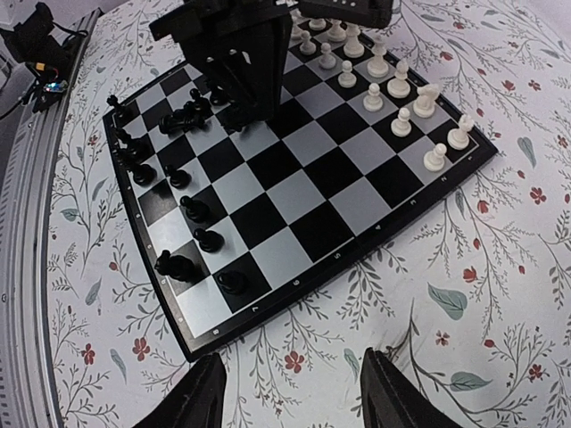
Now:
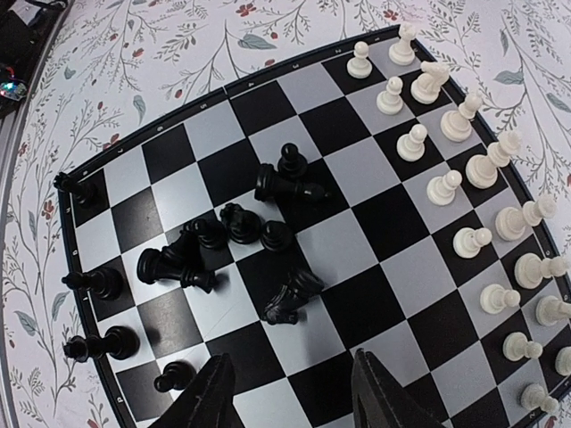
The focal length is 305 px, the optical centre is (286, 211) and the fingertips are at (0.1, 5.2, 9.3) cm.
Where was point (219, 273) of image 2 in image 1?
[206, 121]
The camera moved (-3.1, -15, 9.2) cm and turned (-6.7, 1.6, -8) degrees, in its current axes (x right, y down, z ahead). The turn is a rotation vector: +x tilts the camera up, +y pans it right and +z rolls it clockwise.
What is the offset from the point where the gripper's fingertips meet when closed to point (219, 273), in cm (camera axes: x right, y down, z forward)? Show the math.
Same point in image 1: (206, 121)
Lens distortion: small
With the camera's turn undone = (206, 121) rotated by (6.7, -1.6, 8) degrees = (210, 68)
Parallax in y = 68 - 273 = -205 px
Pixels from centre = 68 - 211 = -143 px
Depth = (focal length * move down - pixels from centre * move ahead) / parallax = (305 * (-15) - (-143) * 9.2) / (-205) = (-4575 - (-1315.6)) / (-205) = -3259.4 / (-205) = 15.9 cm
Right of the camera ~ -3.7 cm
Down from the camera ~ 3.3 cm
Offset = (right, down, depth) - fingertips = (-3.7, 3.3, 15.9) - (0.1, 5.2, 9.3) = (-3.8, -1.9, 6.6) cm
Between the fingers? no
